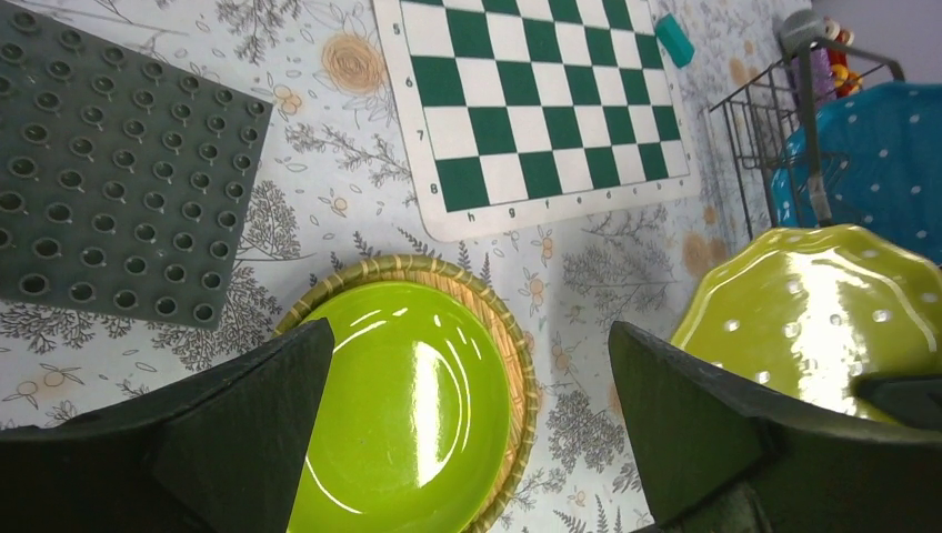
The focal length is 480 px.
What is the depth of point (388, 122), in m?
0.310
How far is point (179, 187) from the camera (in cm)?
23.4
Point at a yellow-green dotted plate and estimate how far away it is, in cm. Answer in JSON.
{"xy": [815, 311], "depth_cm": 29.8}
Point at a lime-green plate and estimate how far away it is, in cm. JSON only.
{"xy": [407, 446], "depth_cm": 27.5}
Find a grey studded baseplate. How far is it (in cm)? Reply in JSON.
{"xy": [132, 139], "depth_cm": 22.5}
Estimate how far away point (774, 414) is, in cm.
7.6
